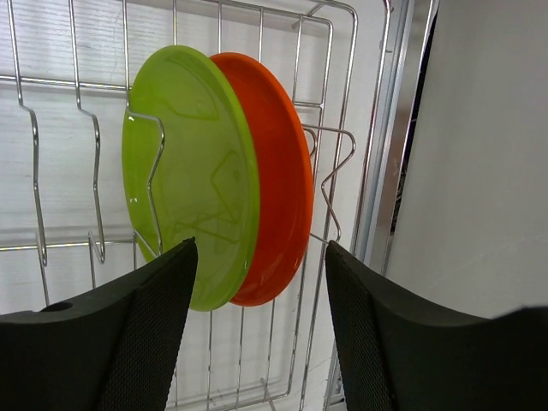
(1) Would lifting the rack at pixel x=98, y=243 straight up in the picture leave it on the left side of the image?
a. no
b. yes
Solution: b
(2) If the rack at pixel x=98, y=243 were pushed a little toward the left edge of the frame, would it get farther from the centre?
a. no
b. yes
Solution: b
